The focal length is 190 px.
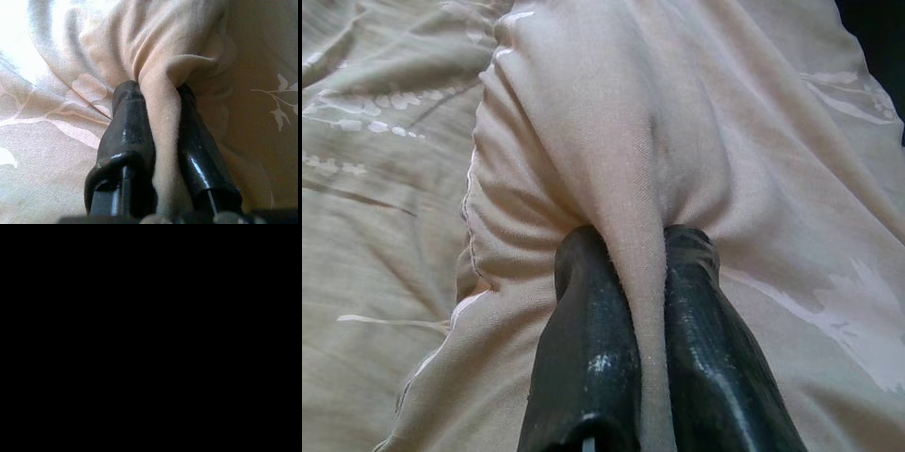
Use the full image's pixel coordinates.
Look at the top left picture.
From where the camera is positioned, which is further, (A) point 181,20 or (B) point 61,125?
(B) point 61,125

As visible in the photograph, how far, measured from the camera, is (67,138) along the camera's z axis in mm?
94

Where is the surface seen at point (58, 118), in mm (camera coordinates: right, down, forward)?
(-48, 5, 98)

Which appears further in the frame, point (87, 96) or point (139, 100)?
point (87, 96)

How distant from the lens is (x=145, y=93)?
2.52 inches

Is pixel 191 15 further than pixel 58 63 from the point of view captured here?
No

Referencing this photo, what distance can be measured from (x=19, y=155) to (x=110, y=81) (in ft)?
0.19

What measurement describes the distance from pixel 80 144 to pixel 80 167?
1.1cm

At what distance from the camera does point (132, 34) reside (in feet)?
0.27

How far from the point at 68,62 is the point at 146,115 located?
6.0 cm

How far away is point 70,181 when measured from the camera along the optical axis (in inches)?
3.32

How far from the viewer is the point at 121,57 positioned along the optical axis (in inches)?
3.37

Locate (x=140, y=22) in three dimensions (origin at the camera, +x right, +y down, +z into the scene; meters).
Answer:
(-0.003, -0.039, 0.082)

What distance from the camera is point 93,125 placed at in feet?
0.31

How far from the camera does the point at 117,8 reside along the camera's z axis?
0.288ft

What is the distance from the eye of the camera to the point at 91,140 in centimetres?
9.2

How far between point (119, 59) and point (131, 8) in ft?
0.08

